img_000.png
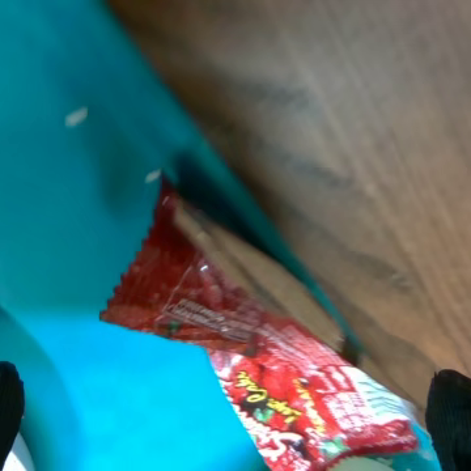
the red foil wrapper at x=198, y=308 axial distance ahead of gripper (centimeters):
3.1
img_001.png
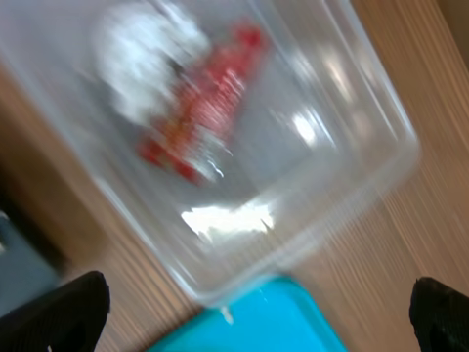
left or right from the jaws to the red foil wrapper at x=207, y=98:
left
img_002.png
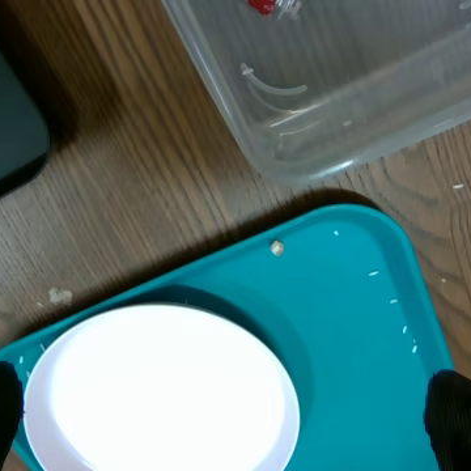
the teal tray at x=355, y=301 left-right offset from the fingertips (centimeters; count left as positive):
-8.7
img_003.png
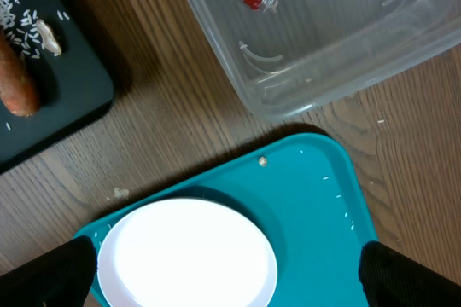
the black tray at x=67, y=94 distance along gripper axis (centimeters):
17.2
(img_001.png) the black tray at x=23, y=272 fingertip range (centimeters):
25.7
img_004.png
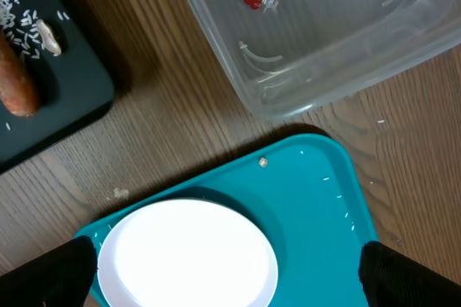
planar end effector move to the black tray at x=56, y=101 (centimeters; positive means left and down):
15.4, -0.6
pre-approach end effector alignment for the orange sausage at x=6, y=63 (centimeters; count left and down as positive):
17.4, -4.2
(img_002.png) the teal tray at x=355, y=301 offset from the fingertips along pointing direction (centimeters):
16.6
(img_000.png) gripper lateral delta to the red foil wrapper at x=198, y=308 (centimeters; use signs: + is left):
0.7
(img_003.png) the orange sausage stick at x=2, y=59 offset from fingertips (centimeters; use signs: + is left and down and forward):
17.6, -4.5, 15.3
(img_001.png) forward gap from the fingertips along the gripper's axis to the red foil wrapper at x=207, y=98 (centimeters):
18.7
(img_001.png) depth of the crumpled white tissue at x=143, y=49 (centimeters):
24.7
